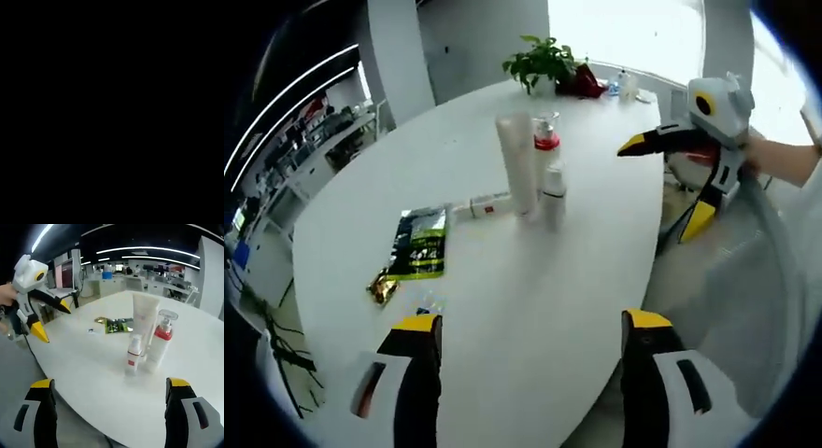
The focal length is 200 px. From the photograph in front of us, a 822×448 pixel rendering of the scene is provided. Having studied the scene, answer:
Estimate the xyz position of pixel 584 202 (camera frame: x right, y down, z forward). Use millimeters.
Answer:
(107, -40, 358)

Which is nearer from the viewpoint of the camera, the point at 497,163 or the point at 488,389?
the point at 488,389

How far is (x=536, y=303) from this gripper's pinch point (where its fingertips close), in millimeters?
134

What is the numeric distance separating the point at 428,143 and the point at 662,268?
29.13 inches

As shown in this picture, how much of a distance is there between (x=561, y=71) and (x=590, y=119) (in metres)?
0.356

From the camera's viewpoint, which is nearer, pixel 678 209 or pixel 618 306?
pixel 618 306

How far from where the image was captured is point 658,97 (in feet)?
4.664

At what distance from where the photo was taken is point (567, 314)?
0.765 ft

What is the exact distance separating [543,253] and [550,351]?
143 millimetres

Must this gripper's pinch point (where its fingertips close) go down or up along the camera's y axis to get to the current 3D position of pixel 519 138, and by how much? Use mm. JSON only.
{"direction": "up", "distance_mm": 149}

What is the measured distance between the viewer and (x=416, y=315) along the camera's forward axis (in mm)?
236

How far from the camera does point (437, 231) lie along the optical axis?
0.331m

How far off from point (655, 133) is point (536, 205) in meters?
0.209

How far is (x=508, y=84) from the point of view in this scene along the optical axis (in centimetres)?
116.4

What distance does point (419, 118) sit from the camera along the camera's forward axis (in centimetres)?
85.7

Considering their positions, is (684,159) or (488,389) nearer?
(488,389)

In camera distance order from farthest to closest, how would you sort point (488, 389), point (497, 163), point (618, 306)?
point (497, 163)
point (618, 306)
point (488, 389)

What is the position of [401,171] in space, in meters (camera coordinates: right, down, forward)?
(-0.371, -0.155, 0.489)

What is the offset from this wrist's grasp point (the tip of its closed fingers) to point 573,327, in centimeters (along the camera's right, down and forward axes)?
(6.2, 8.0, 9.7)

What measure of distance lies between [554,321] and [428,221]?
28.6 centimetres

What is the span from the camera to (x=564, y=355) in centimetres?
19.9

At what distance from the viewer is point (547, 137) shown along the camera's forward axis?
0.255 m

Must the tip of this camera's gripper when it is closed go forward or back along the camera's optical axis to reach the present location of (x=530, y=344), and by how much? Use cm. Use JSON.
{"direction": "forward", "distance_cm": 8.6}

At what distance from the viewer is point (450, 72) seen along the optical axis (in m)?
2.341

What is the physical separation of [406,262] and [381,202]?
235 mm

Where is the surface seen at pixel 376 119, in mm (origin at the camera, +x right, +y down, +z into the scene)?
(-1252, -863, 1119)

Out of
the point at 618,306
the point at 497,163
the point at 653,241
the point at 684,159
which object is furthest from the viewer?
the point at 684,159
